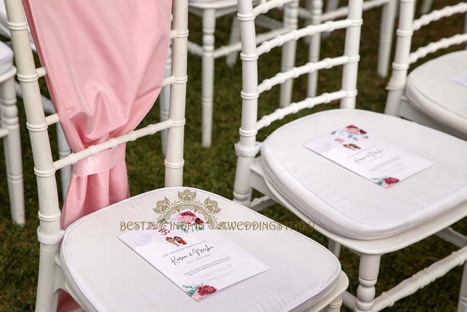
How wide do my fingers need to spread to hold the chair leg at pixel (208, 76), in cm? 3.3 centimeters
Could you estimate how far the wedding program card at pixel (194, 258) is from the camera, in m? 1.746 meters
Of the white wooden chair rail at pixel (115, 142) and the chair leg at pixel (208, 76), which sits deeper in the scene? the chair leg
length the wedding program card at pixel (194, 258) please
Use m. 0.276 meters
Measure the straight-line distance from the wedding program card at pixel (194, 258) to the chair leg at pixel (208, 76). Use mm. 1183 millimeters
